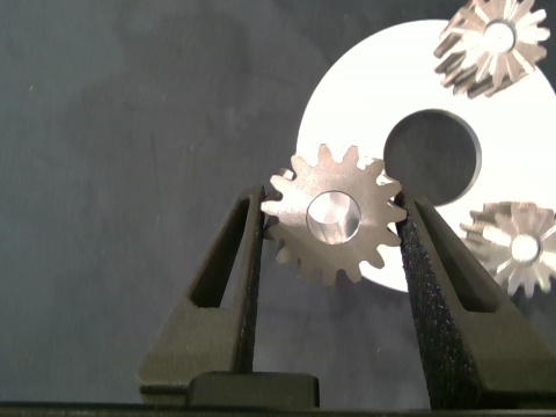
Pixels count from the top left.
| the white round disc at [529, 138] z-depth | 18.3 cm |
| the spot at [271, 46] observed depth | 19.7 cm |
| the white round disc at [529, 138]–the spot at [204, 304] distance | 18.5 cm |
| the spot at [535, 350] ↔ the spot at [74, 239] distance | 21.4 cm |
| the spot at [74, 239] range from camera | 21.1 cm |
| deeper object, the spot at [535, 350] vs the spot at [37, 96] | The spot at [37, 96] |
